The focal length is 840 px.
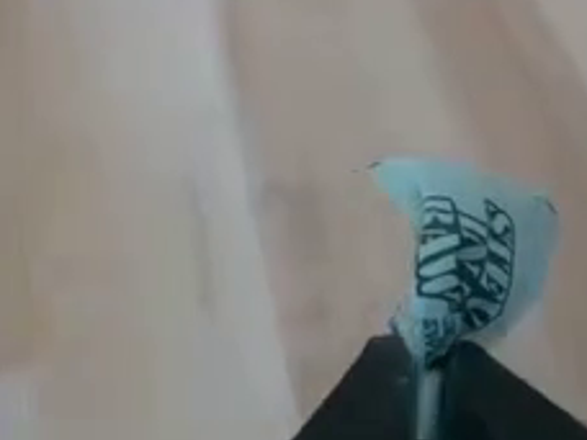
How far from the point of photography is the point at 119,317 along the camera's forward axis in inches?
6.18

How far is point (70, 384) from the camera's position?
0.151 metres

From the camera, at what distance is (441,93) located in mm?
174

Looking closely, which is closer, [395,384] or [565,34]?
[395,384]

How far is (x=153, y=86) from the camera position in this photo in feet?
0.616

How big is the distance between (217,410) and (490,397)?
0.225 ft

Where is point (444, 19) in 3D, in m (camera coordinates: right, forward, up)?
(0.034, 0.185, 0.045)

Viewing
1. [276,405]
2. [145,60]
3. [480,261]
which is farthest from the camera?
[145,60]

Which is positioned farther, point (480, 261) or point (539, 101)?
point (539, 101)

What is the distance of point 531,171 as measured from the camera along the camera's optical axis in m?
0.160

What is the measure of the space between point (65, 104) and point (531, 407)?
0.137 m

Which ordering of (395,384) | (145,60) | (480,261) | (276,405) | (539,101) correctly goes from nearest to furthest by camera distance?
(395,384), (480,261), (276,405), (539,101), (145,60)

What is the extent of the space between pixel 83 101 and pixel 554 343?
114 mm

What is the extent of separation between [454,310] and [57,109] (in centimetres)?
11.5

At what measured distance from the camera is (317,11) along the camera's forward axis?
0.192 m

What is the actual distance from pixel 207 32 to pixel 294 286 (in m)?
0.071

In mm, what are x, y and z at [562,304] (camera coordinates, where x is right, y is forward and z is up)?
(47, 143, -15)

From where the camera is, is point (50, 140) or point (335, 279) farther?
point (50, 140)

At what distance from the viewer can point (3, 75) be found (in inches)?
7.76

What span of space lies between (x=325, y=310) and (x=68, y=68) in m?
0.089

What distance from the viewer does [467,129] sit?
16.7 centimetres

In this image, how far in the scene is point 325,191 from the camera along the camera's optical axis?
165 millimetres

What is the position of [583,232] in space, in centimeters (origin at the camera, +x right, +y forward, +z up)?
(5.3, 15.0, -0.2)
